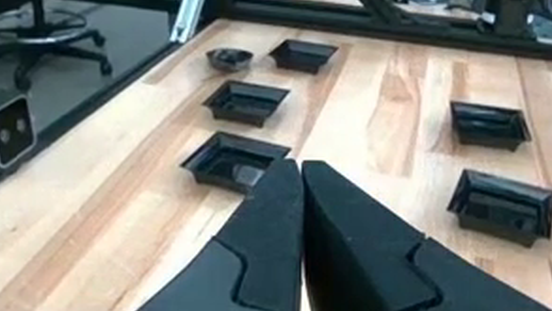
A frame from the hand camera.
Looking at the surface at (72,66) and the surface at (85,262), what sits nearer the lens is the surface at (85,262).
Looking at the surface at (428,78) and the surface at (110,213), what sits nearer the lens is the surface at (110,213).
Looking at the surface at (424,110) and the surface at (12,294), what sits nearer the lens is the surface at (12,294).
The surface at (323,138) sits 51.4 centimetres from the camera.
